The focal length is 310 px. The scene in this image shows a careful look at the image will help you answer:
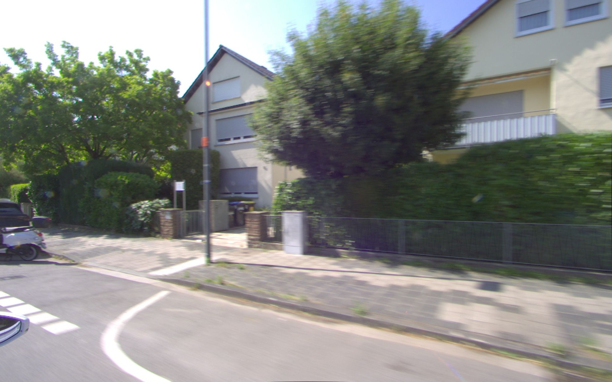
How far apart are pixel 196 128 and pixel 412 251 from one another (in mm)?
17881

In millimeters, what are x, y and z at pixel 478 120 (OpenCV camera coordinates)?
(7454, -3190, 13555)

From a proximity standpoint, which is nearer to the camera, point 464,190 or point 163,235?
point 464,190

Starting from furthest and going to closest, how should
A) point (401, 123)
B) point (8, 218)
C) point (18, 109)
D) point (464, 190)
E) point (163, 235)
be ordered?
point (18, 109), point (163, 235), point (8, 218), point (401, 123), point (464, 190)

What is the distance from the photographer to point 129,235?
11845 millimetres

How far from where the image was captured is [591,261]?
17.2ft

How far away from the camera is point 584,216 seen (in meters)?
5.36

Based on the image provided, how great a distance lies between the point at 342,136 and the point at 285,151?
178cm

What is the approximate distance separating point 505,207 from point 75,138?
56.8 feet

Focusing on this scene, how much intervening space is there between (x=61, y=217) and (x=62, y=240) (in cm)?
688

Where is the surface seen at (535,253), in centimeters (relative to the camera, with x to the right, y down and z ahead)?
(414, 99, 565)

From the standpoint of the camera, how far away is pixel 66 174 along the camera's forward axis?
52.0 ft

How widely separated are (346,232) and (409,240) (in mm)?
1499

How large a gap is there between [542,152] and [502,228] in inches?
58.8

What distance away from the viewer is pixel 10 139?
14906 mm

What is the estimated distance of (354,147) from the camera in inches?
279

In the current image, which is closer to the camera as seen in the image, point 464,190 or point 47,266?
point 464,190

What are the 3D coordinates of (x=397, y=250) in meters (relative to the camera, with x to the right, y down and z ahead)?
(2.18, 1.24, 7.49)

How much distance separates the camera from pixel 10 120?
14590 millimetres

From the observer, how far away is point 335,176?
8580 millimetres

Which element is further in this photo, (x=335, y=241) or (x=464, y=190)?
(x=335, y=241)

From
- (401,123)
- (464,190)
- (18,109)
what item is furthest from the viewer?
(18,109)

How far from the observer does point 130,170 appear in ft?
48.3
